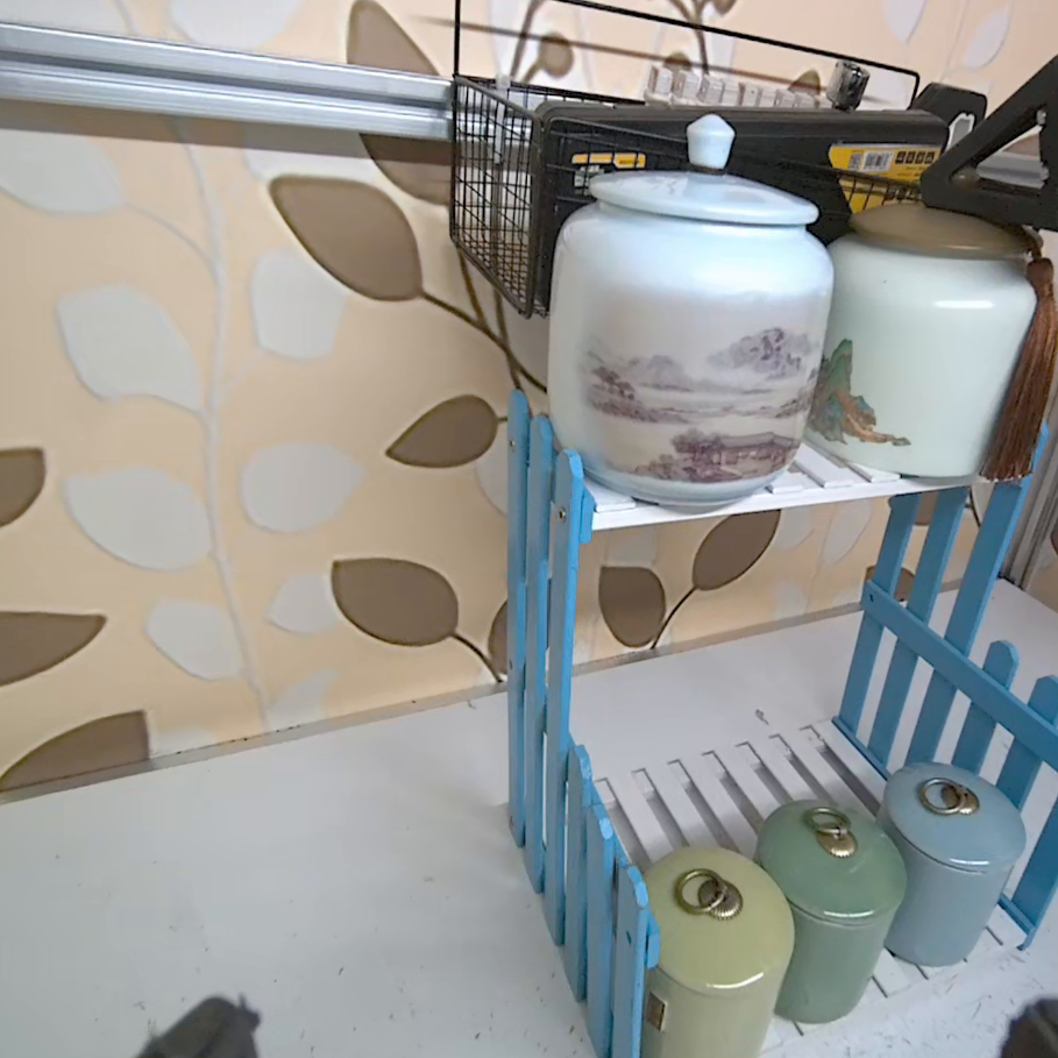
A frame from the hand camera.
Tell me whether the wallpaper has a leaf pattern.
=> Yes, it does
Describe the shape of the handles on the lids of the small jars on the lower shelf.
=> The handles are shaped like round rings.
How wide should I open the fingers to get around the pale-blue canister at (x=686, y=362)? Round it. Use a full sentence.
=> The pale-blue canister at (x=686, y=362) is roughly 4 in across.
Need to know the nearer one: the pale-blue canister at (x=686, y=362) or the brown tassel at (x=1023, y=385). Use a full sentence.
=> Comparing how far the pale-blue canister at (x=686, y=362) and the brown tassel at (x=1023, y=385) are from the camera, the nearer is the pale-blue canister.
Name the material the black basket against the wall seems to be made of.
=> Metal wire
